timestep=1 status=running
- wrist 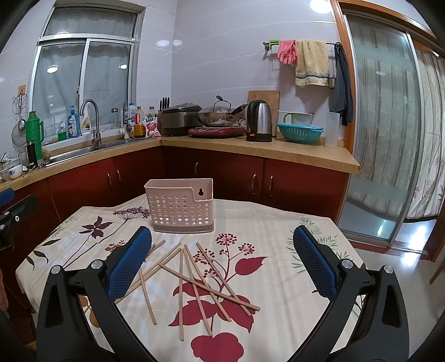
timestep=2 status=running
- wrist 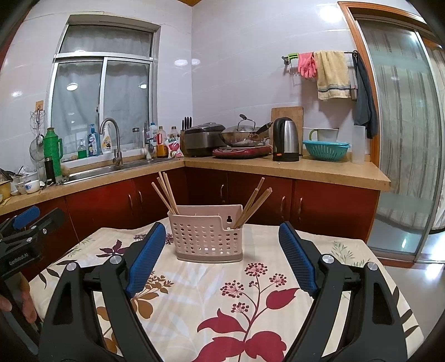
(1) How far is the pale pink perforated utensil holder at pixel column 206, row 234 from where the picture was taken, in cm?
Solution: 40.6 cm
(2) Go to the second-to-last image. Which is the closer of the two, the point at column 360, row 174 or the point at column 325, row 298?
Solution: The point at column 325, row 298
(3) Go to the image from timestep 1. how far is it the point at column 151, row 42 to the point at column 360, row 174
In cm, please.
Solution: 238.5 cm
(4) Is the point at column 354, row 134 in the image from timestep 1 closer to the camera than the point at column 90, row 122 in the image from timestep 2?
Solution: Yes
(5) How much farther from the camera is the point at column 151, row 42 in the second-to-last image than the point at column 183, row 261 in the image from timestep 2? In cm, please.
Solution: 84.1 cm
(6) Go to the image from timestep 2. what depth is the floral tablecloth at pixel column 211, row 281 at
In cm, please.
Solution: 35.8 cm
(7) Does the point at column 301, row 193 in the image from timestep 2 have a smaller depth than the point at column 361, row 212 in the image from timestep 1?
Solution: Yes
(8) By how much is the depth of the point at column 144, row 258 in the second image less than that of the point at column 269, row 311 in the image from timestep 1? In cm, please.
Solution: 15.9 cm
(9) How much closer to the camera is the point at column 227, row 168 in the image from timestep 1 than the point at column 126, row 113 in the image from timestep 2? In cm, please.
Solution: 56.3 cm
